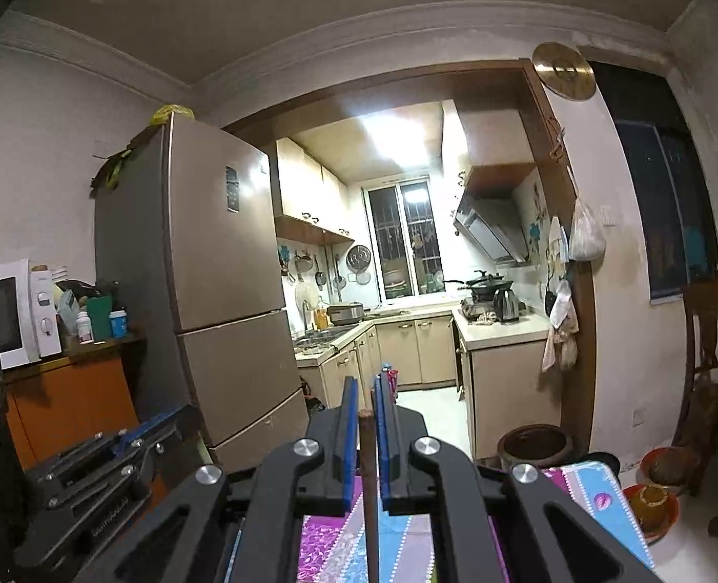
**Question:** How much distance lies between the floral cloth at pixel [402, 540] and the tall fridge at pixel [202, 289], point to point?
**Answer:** 32 in

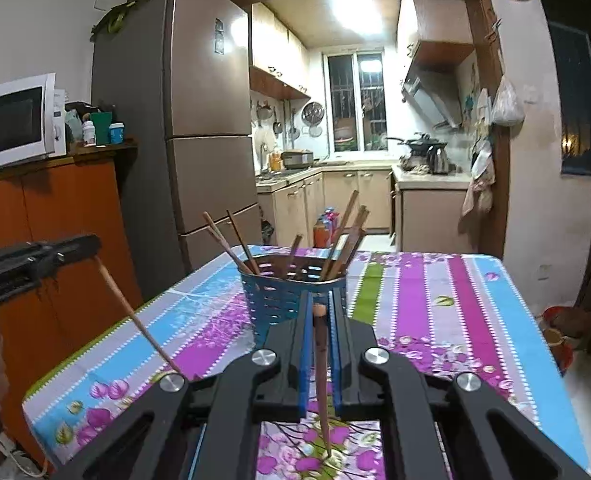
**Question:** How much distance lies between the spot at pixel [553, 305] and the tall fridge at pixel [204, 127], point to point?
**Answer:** 85 in

